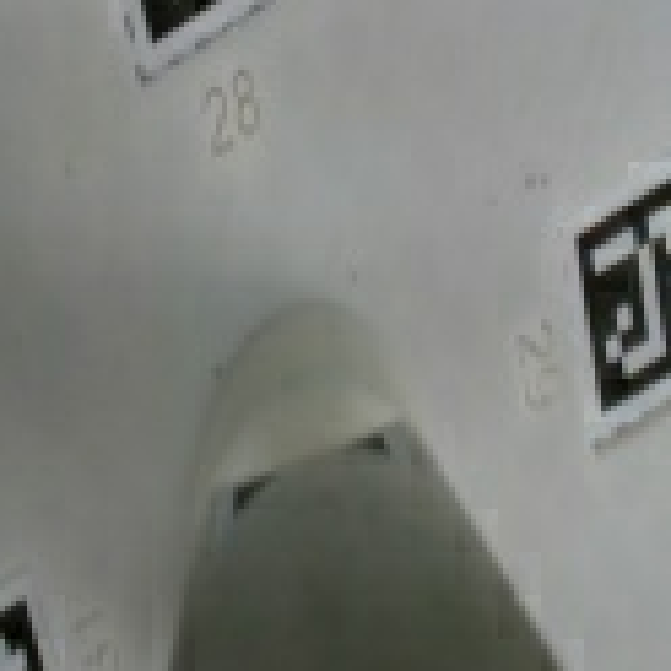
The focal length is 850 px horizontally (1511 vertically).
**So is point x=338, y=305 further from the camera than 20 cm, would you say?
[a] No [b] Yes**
a

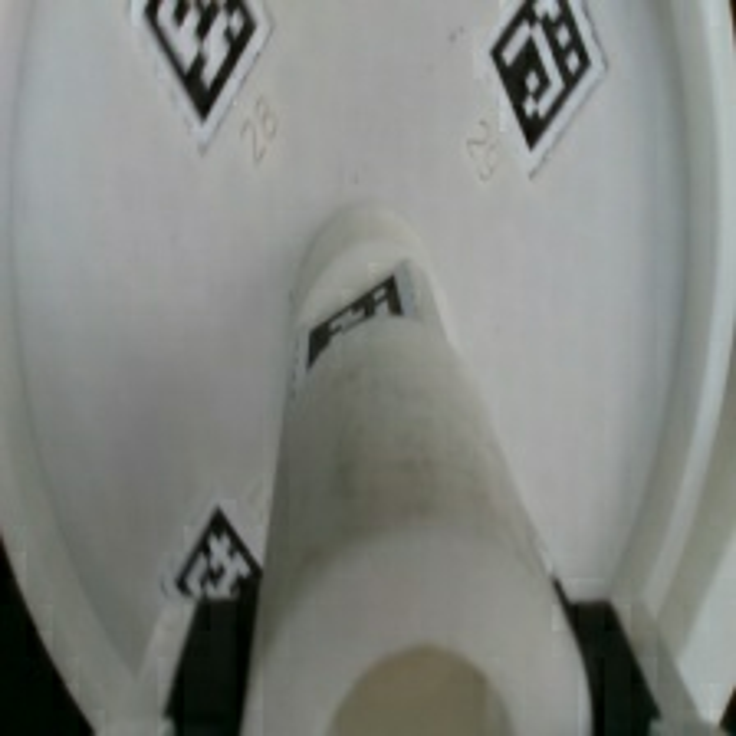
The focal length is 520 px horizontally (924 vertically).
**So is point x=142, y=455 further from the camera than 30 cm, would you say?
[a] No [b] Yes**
a

